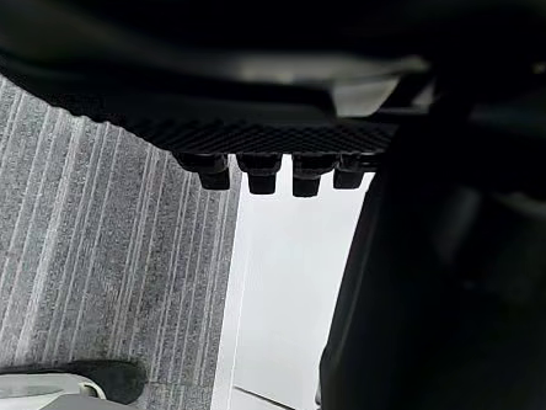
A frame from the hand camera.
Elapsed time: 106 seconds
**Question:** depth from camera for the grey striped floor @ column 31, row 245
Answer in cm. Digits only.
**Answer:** 56.0

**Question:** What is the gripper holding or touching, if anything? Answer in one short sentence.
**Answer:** The gripper doesn't appear to be holding anything.

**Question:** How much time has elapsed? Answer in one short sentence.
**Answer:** 106 seconds have elapsed.

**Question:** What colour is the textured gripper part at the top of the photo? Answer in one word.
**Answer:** Black

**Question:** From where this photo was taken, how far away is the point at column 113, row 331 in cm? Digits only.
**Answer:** 56.9

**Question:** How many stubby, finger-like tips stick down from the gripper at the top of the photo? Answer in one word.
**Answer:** Four

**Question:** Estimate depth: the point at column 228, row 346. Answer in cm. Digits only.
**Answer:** 58.5

